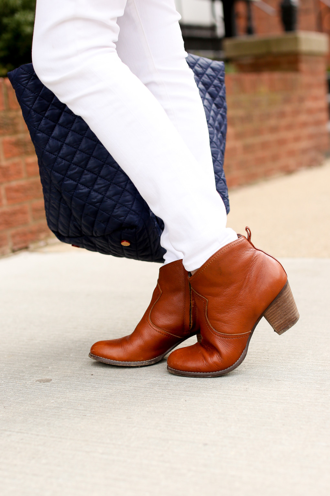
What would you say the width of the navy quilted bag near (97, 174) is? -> 38 centimetres.
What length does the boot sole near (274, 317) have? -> 25 centimetres.
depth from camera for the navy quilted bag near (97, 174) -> 150 centimetres.
